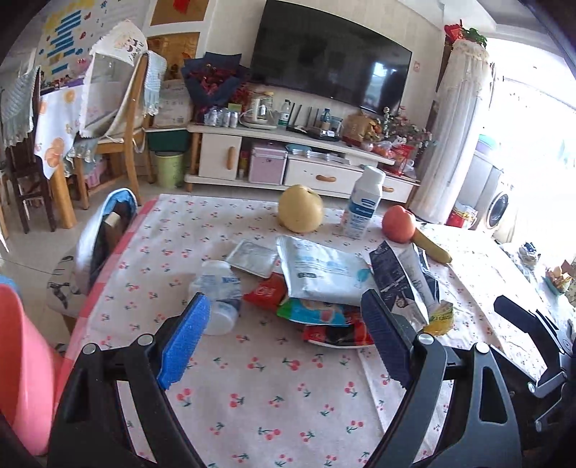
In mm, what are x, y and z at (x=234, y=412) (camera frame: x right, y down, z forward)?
(-42, 150, 139)

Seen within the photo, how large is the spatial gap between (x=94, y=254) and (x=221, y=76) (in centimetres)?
127.0

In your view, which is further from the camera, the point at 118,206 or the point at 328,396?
the point at 118,206

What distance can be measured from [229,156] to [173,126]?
0.43 meters

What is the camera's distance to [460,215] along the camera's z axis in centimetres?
168.3

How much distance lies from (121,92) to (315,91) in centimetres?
125.8

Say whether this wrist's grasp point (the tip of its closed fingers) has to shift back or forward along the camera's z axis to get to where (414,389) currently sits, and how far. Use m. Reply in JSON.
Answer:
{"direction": "back", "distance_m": 0.086}

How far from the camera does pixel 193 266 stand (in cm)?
27.0

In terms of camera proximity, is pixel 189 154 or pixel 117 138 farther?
pixel 189 154

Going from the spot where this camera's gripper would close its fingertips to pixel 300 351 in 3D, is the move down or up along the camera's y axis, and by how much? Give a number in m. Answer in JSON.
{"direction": "down", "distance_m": 0.085}

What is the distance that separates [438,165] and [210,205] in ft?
6.01

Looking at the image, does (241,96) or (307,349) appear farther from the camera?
(241,96)

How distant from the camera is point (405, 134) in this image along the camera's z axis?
152.3 cm

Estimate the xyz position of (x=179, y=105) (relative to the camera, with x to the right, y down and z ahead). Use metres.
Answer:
(-0.673, -0.831, 1.124)

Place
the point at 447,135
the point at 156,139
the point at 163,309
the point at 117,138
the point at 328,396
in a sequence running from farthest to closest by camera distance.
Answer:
the point at 447,135 > the point at 156,139 > the point at 117,138 > the point at 163,309 > the point at 328,396

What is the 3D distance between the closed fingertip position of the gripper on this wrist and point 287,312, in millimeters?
87

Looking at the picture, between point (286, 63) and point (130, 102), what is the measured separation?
101.8 centimetres

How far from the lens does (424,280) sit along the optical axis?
249 millimetres

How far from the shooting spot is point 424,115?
1.51 meters

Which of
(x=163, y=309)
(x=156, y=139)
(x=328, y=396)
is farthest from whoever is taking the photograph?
(x=156, y=139)

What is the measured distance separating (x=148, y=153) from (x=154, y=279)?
4.581 ft

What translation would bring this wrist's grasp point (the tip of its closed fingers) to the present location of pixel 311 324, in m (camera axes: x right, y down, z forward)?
(0.027, 0.051, 0.070)

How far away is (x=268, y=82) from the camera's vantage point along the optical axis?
123.9cm

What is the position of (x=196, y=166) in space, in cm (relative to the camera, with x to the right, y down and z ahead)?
(-56.7, -43.9, 128.6)

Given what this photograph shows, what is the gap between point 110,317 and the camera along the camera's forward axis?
17.3 cm

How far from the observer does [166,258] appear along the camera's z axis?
0.27 metres

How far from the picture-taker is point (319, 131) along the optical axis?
1319mm
